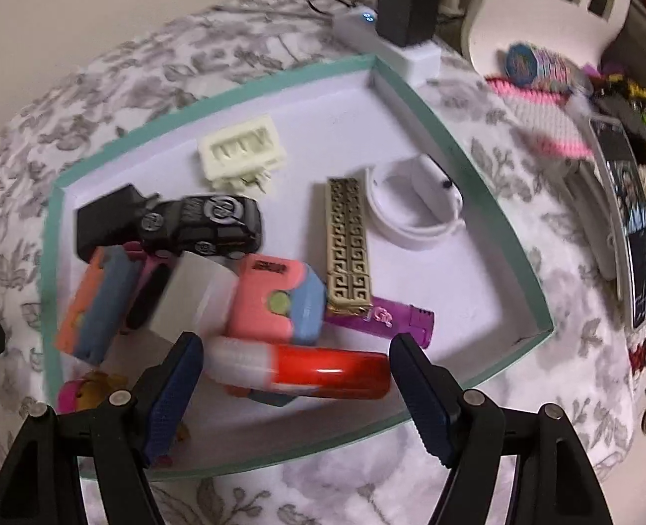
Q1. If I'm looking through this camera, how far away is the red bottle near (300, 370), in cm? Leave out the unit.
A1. 11.0

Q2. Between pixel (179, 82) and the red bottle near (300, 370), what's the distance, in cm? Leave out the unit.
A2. 29.3

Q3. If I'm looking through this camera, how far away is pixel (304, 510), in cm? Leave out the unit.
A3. 12.5

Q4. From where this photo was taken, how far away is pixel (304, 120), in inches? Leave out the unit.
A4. 8.3

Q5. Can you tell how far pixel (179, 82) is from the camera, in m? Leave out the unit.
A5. 0.244

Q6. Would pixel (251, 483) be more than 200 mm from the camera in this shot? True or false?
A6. False

